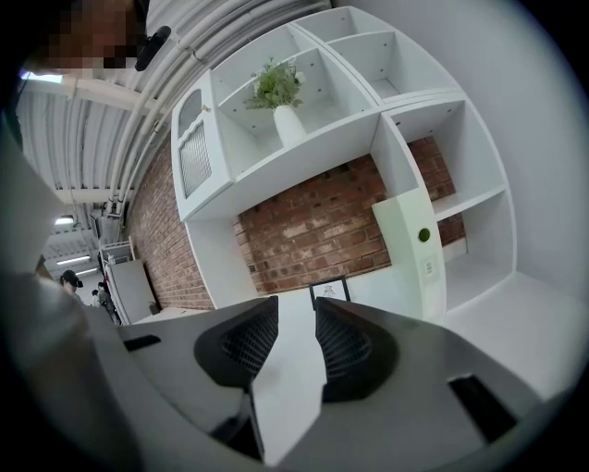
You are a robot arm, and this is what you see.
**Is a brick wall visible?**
yes

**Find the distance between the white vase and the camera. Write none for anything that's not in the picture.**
339mm

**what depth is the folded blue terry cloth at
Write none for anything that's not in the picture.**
none

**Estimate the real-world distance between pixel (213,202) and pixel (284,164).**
264mm

